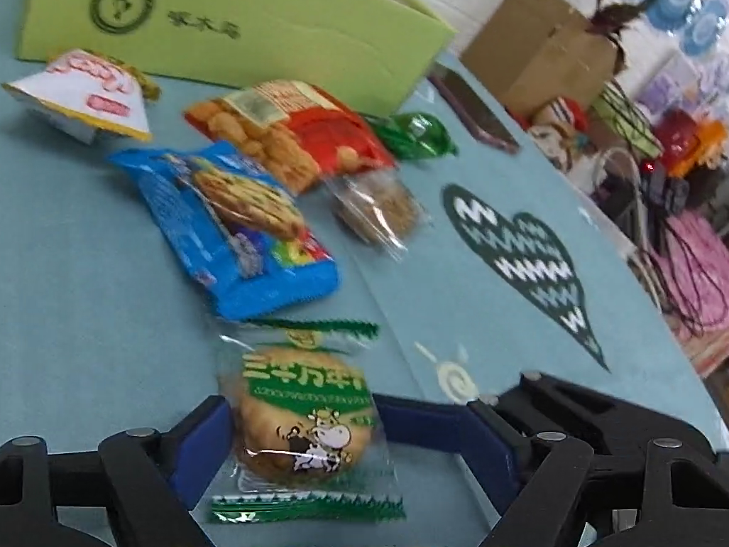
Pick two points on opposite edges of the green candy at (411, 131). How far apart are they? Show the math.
Real size ≈ 3.5 cm
Opposite edges: (409, 111), (415, 161)
Apparent size = √((415 - 409)² + (161 - 111)²) = 50 px
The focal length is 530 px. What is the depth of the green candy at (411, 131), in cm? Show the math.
Depth = focal length × real size / apparent size = 530 × 3.5 / 50 = 37.1 cm
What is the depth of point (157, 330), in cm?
17.7
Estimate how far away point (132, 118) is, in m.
0.201
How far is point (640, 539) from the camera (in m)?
0.061
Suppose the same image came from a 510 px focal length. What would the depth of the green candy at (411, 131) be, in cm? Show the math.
Depth = focal length × real size / apparent size = 510 × 3.5 / 50 = 35.7 cm
